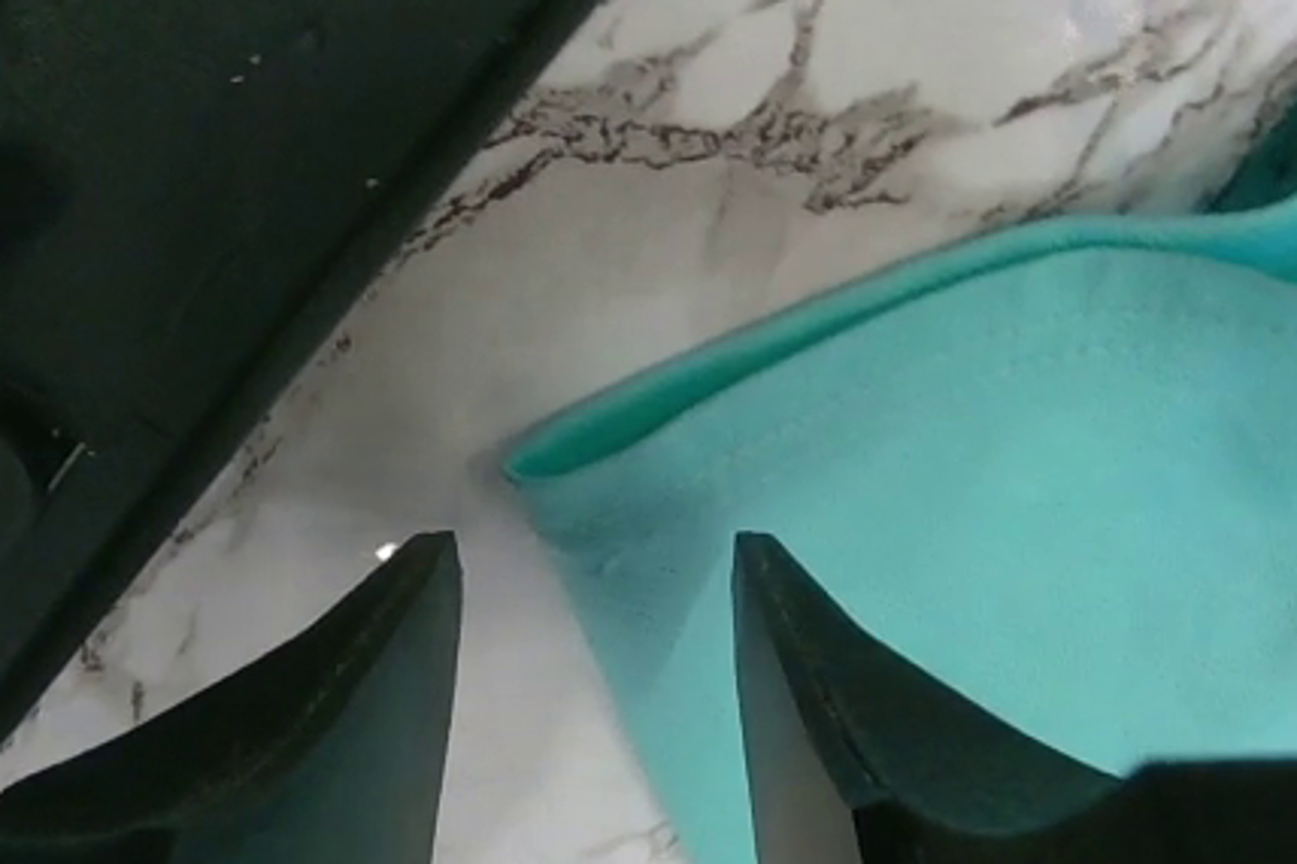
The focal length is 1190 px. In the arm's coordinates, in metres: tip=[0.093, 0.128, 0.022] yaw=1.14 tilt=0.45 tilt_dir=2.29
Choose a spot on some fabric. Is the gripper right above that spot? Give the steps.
Fabric: at (1234, 480)
Going straight down, the gripper lands at: (580, 517)
Offset right in the picture ≈ 0.093 m
Offset up in the picture ≈ -0.003 m
Picture right, in the arm's axes = (cos(yaw), sin(yaw)) = (cos(1.14), sin(1.14)) = (0.418, 0.909)
Picture up, in the arm's axes = (-sin(yaw), cos(yaw)) = (-0.909, 0.418)
Move = offset right × picture right + offset up × picture up = 0.093 × (0.418, 0.909) + (-0.003) × (-0.909, 0.418) = (0.042, 0.083) m
New position = tip + move = (0.093, 0.128) + (0.042, 0.083) = (0.135, 0.211) m
Distance to move = √(0.042² + 0.083²) = 0.093 m
Lined up (within 0.02 m)? 0.093 ≥ 0.02, so no
